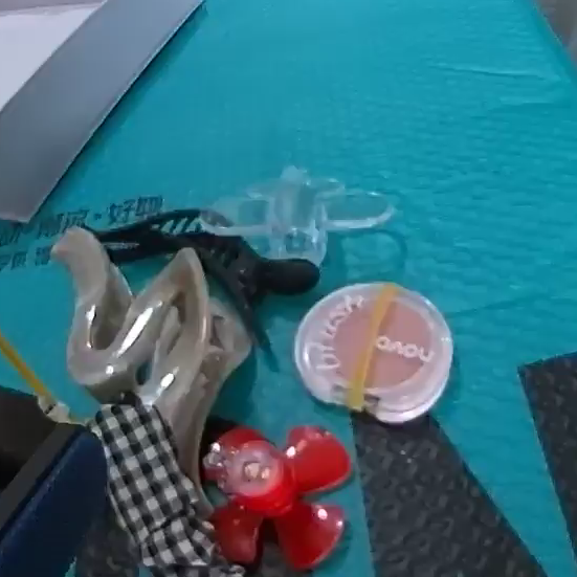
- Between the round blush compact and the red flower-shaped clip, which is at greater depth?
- the round blush compact
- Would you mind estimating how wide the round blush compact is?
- 2.2 in
